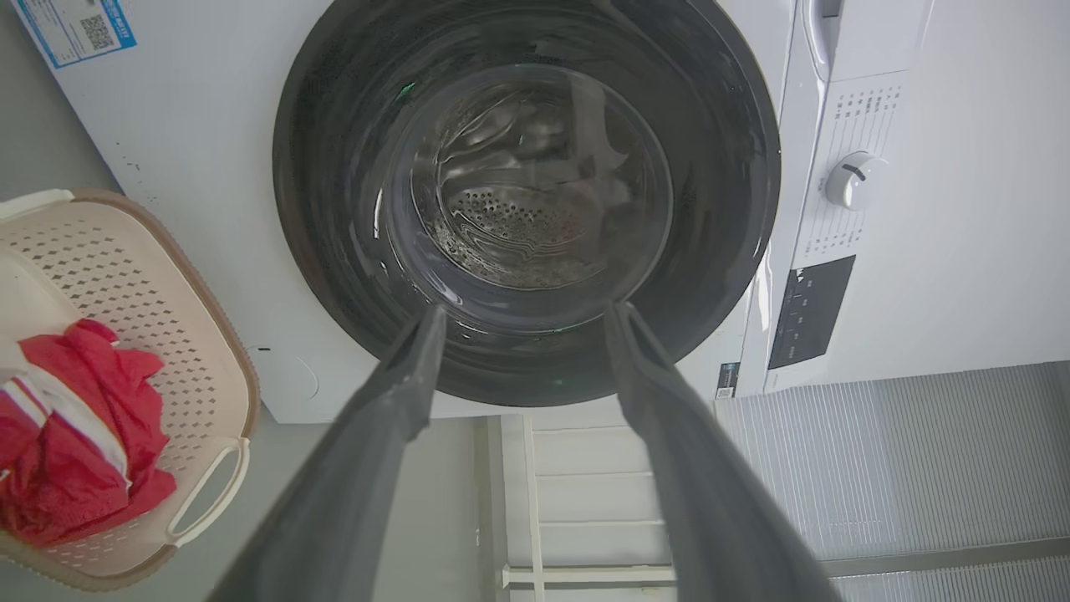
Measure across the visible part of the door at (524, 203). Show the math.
Actual size: about 48.1 cm
Edge pixels: (277, 203), (766, 203)
Apparent size = 766 - 277 = 489 px
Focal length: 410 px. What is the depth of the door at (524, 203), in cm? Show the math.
Depth = focal length * actual size / apparent size = 410 * 48.1 / 489 = 40.3 cm
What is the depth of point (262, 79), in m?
0.376
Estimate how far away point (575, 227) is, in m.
0.489
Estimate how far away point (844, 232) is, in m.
0.446
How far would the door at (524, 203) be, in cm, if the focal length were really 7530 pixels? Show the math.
Depth = focal length * actual size / apparent size = 7530 * 48.1 / 489 = 740.7 cm
